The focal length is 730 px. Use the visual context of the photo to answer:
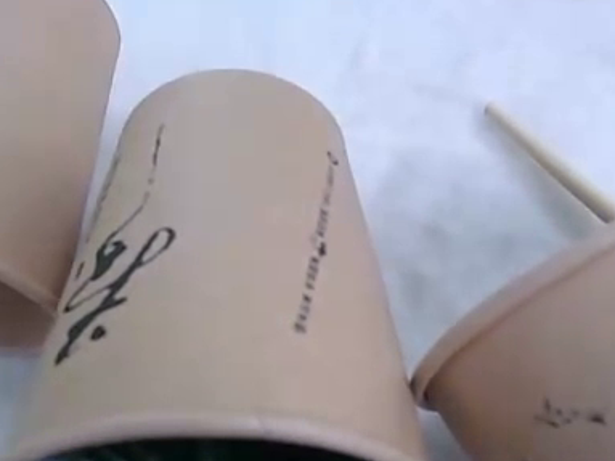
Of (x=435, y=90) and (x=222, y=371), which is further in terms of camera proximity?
(x=435, y=90)

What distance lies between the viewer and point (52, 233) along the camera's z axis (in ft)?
0.48

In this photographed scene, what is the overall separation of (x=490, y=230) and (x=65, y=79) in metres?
0.10

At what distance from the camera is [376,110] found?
0.582 ft

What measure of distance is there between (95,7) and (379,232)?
0.09 meters

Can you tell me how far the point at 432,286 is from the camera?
16.2 centimetres

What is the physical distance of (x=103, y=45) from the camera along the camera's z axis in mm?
179

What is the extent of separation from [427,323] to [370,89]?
0.06 m

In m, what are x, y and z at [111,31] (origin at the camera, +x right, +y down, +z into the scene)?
(-0.050, -0.051, 0.184)

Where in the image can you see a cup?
[220, 281]

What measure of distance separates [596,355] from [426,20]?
0.363ft

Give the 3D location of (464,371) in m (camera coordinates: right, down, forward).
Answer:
(0.023, 0.021, 0.112)

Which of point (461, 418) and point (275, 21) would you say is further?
point (275, 21)

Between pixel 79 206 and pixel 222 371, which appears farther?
pixel 79 206

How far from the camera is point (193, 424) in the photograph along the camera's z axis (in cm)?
8.8

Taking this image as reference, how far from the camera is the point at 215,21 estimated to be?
191 mm

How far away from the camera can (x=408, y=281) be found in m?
0.16

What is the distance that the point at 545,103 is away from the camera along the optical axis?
0.567 ft
